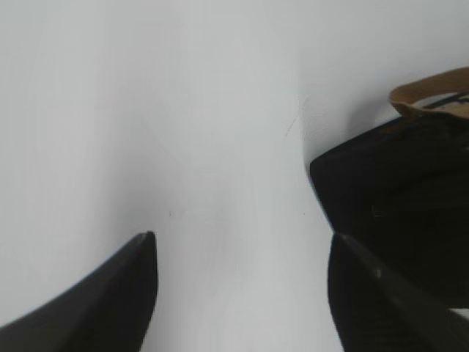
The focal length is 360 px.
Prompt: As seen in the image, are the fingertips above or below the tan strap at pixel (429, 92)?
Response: below

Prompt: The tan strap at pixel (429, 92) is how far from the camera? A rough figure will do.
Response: approximately 0.38 m

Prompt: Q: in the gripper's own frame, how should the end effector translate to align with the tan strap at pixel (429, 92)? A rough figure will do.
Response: right: 0.20 m, up: 0.01 m

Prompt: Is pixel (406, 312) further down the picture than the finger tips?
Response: yes

